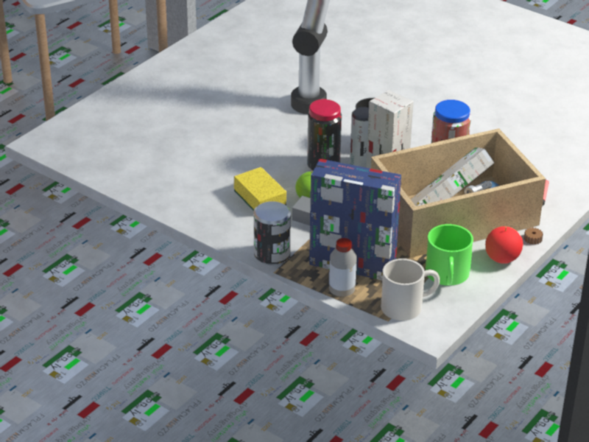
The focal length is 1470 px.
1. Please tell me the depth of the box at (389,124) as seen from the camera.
3.08 metres
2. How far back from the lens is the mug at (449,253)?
2.87 metres
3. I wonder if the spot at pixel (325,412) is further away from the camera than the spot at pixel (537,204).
Yes
